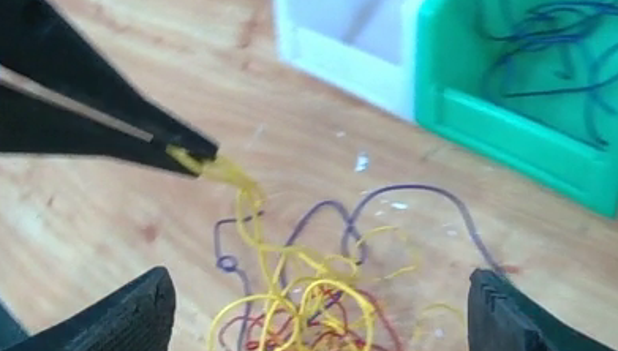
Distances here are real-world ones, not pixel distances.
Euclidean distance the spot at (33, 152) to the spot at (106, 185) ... 38.7 centimetres.
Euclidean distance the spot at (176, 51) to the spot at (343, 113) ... 19.2 centimetres.
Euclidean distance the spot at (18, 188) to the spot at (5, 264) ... 7.2 centimetres.
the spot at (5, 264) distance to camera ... 57.9 centimetres.
